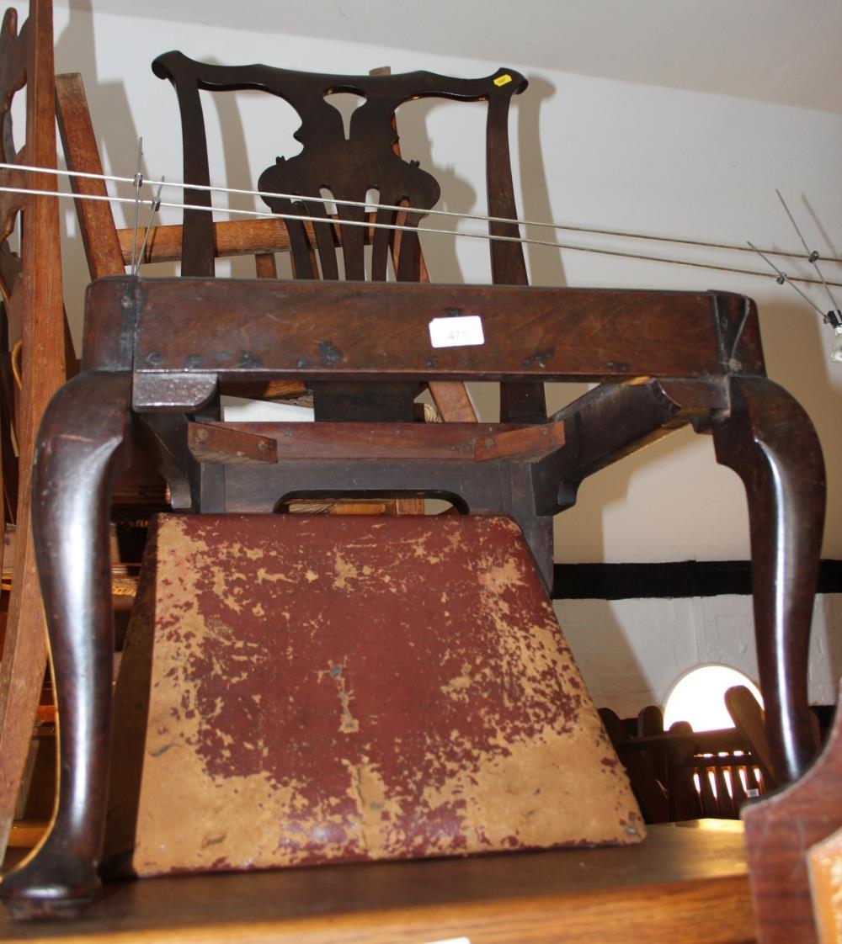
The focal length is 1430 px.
In three-dimensional space, how far apart are the cabriole leg at (779,548) and the wooden slat at (380,440), in meters?
0.47 metres.

how long is the wooden slat at (380,440)
I need it in meters.
0.38 metres.

For the wooden slat at (380,440) and the cabriole leg at (779,548), whose distance to the camera is larger?
The wooden slat.

